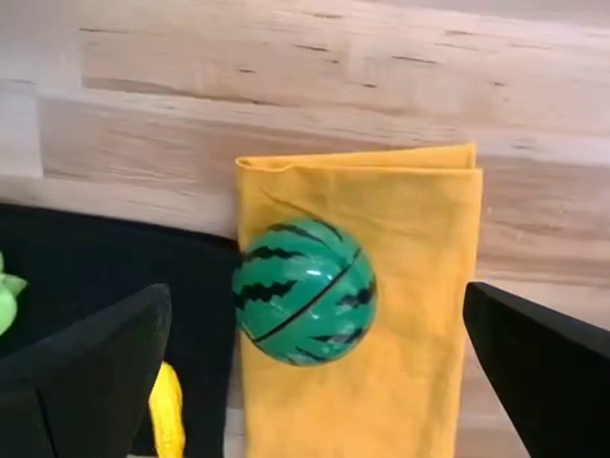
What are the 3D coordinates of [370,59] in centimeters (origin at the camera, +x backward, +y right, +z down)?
(-18.4, 2.9, -7.5)

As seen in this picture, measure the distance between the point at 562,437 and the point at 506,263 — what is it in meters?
0.159

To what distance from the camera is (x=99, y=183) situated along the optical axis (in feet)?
0.641

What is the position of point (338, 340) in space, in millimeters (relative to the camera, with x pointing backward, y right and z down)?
(-158, 13, 42)

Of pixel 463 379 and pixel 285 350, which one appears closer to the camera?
pixel 285 350

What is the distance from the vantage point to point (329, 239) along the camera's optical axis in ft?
0.537

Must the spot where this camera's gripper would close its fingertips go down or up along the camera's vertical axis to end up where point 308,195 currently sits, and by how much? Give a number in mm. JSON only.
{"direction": "up", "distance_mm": 34}

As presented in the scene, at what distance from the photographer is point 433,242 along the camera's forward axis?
0.207m

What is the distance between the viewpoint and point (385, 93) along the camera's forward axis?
190mm

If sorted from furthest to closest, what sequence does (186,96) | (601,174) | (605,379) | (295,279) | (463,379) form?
(463,379) > (601,174) > (186,96) > (295,279) > (605,379)

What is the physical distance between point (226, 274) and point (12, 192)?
0.113 meters

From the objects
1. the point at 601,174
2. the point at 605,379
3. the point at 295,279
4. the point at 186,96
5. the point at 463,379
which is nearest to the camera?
the point at 605,379

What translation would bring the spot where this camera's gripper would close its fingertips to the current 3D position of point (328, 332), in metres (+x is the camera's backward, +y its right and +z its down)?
(-0.045, 0.004, 0.020)

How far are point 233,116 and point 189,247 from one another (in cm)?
6.5

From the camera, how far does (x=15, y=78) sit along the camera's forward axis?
6.95 inches

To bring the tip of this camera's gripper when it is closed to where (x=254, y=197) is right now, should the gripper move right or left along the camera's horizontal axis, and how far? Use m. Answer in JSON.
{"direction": "left", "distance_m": 0.027}

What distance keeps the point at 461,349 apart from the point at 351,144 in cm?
12.5

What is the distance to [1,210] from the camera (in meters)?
0.192

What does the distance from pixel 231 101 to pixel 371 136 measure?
67mm

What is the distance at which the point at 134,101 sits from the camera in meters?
0.184

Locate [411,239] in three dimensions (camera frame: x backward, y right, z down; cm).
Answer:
(-20.6, 5.2, 0.5)

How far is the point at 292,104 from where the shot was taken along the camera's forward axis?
0.189 metres

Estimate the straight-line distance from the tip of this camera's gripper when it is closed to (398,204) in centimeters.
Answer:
10.2

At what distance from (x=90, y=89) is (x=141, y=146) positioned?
0.033 m

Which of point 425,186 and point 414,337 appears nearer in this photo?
point 425,186

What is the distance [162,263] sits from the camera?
20.0 cm

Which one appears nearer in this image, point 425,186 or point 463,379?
point 425,186
